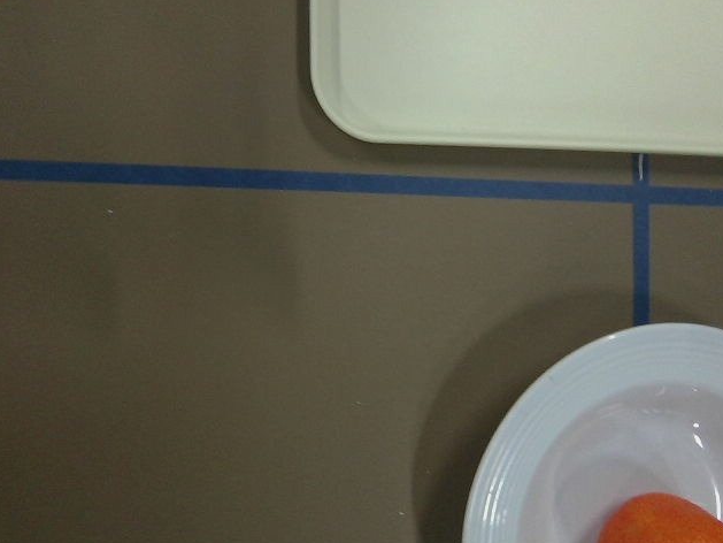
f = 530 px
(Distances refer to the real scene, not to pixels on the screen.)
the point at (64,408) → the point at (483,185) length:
24.6 centimeters
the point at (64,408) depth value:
26.7 centimeters
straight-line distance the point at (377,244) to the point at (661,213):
16.4 centimeters
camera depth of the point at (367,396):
28.3 centimeters
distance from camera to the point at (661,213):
30.4 centimeters
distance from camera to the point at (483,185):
29.3 centimeters
